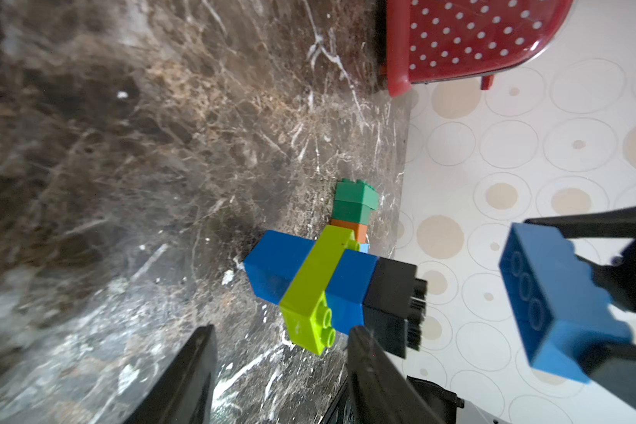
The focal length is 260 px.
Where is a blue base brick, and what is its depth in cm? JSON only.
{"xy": [273, 262], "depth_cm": 16.1}
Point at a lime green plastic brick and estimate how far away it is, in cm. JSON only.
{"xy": [307, 313], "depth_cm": 12.8}
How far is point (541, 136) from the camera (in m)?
0.573
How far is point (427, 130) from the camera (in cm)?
69.0
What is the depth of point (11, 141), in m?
0.075
